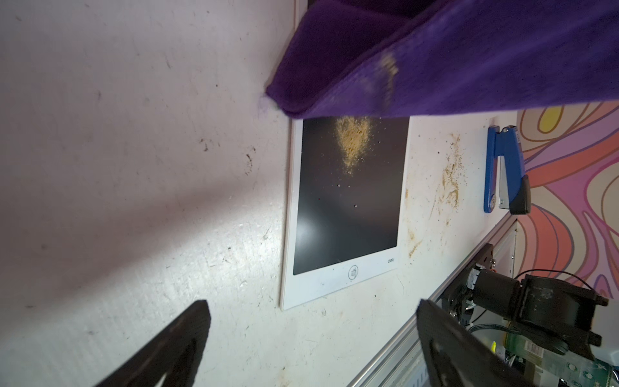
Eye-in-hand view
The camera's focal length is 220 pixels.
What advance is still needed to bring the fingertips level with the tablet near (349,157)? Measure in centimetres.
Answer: 12.3
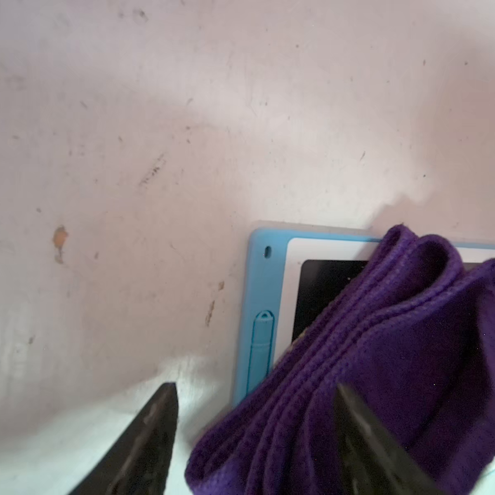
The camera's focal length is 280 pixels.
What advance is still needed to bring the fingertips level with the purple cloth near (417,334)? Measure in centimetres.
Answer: 3.5
